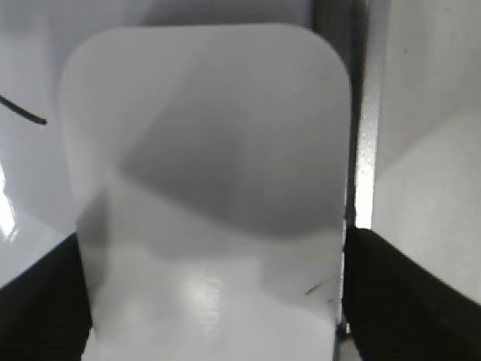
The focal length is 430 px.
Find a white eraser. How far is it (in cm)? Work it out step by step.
Position in the image: (203, 191)
Edge pixels: (76, 208), (344, 208)
Apparent size = 344 - 76 = 268 px
Physical size ~ 6.1 cm
Distance from the camera = focal length * physical size / apparent size = 430 * 6.1 / 268 = 9.8 cm
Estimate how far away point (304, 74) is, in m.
0.088
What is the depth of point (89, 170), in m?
0.097
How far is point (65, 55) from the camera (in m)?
0.115
